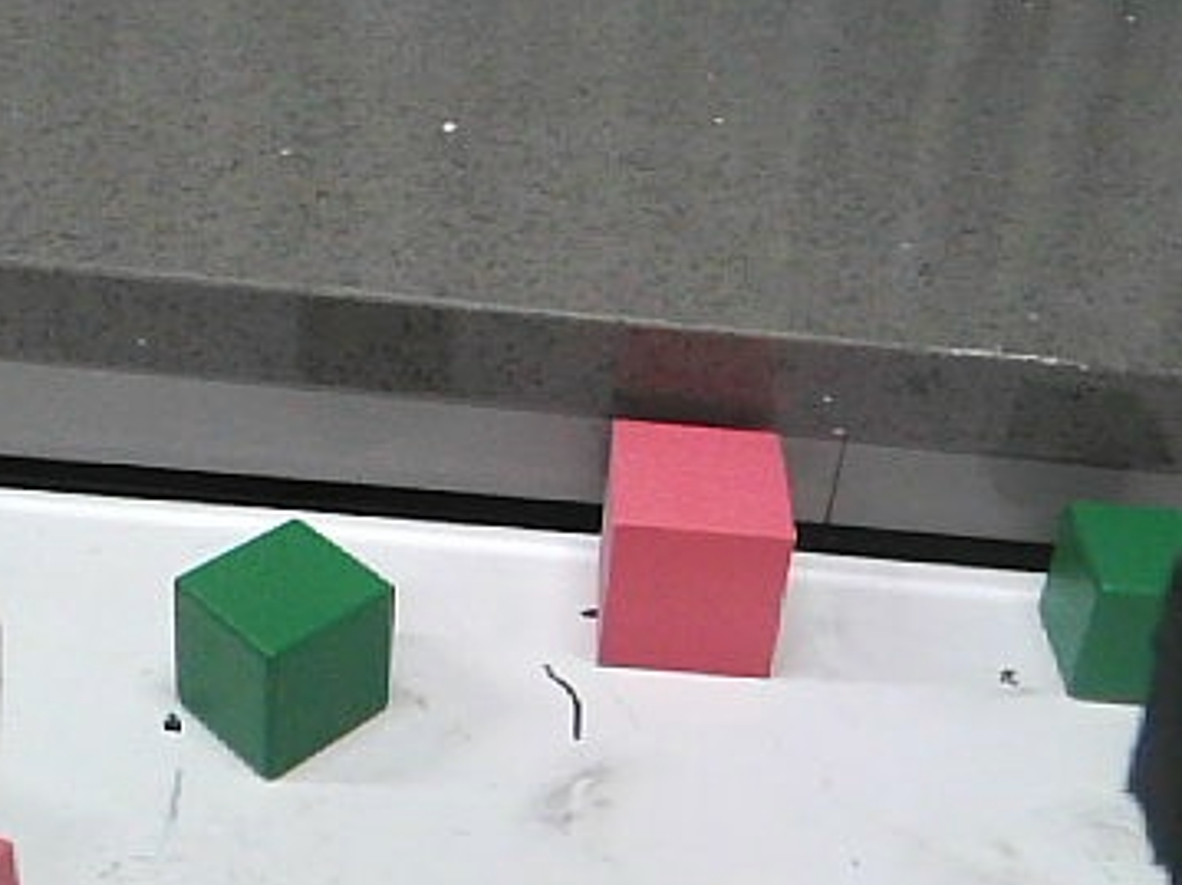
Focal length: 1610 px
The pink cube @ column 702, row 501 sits 0.529m from the camera.
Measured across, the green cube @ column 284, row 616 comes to 0.073m.
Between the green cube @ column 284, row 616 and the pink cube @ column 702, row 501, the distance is 0.139m.
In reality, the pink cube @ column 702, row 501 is 0.060m wide.
